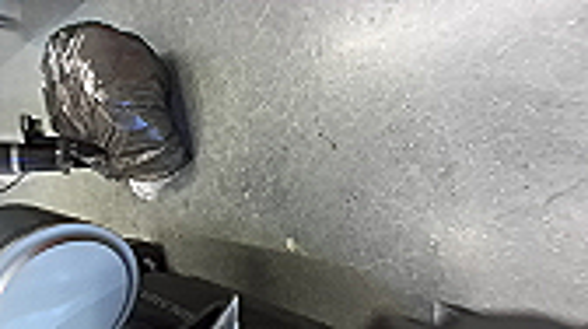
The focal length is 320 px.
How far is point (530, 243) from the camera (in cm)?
32.0
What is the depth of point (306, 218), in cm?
47.7
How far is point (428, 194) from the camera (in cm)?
37.2
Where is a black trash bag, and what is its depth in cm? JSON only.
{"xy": [106, 78], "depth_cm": 53.3}
